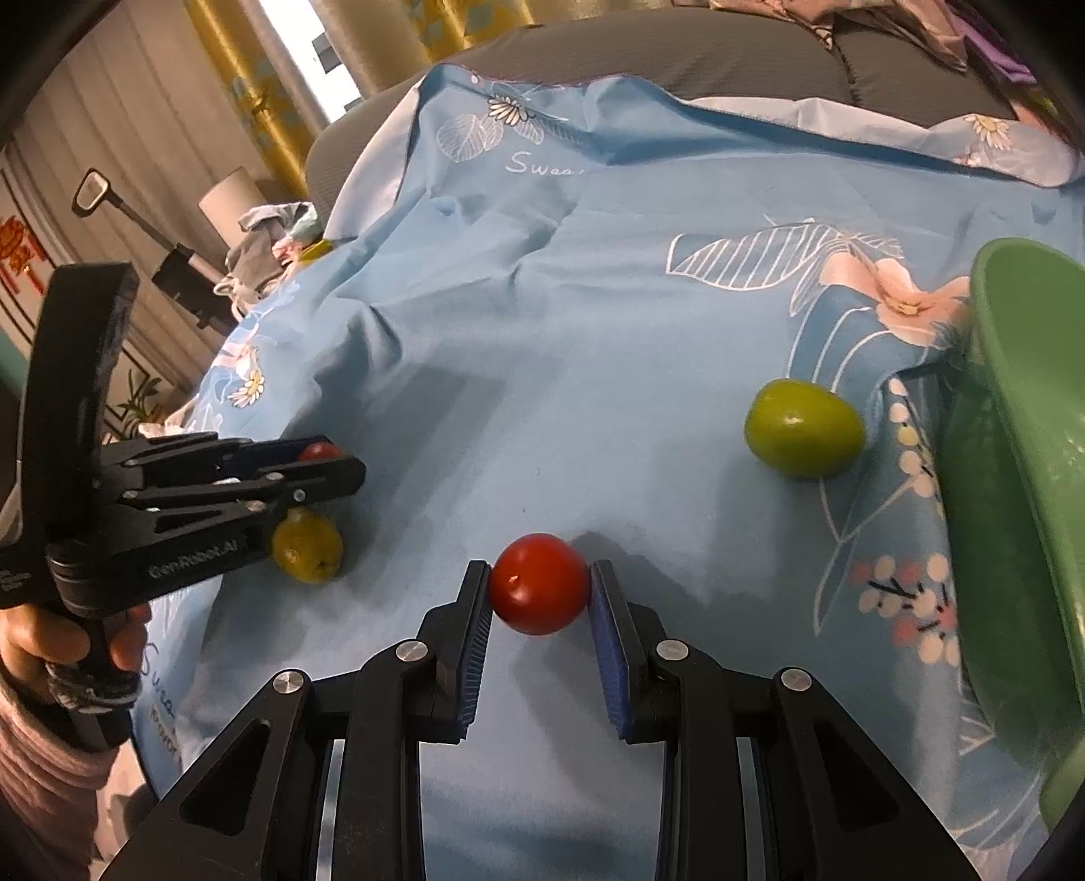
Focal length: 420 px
1. Is a leftward move in the image the correct choice for getting from the yellow-green fruit at (804, 429) to the red tomato at (540, 585)?
yes
2. Suppose you trimmed away the left half of the picture. Would most of the yellow-green fruit at (804, 429) remain?
yes
